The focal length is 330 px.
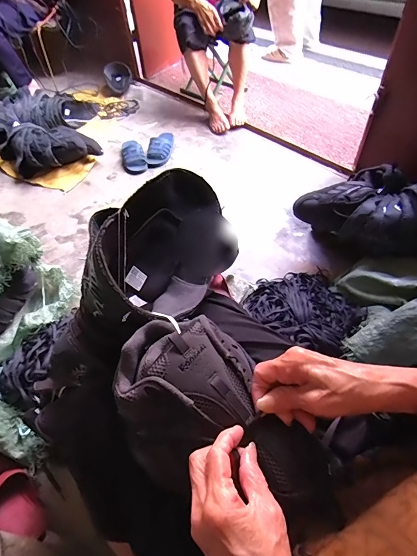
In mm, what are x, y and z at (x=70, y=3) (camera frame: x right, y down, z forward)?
(-765, -1527, 1846)

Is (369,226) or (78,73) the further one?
(78,73)

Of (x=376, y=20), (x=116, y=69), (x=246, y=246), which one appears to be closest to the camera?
(x=246, y=246)

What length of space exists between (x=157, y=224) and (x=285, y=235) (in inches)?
30.86

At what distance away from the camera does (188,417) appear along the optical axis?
306mm

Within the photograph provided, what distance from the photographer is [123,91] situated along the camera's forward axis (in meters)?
1.959

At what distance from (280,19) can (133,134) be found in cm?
120.1

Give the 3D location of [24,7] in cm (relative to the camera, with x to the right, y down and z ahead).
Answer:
(-97.1, -143.2, 175.7)

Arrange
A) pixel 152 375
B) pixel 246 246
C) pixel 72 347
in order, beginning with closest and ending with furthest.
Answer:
pixel 152 375 → pixel 72 347 → pixel 246 246

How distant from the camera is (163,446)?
0.315m

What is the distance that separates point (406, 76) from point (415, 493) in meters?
1.223

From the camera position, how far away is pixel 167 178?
1.603 feet

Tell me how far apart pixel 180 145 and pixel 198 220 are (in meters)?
1.217

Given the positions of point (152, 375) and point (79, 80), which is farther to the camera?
point (79, 80)

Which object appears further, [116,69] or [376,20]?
[376,20]

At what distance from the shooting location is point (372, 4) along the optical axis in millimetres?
2133

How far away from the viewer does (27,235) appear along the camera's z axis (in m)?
0.903

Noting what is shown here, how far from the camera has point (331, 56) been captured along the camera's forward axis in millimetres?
2162

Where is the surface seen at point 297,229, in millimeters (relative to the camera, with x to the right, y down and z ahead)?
(321, -173, 1191)

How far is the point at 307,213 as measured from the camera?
3.357 feet

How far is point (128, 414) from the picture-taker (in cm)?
32.2

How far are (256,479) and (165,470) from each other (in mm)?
90

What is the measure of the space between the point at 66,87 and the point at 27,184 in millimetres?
976
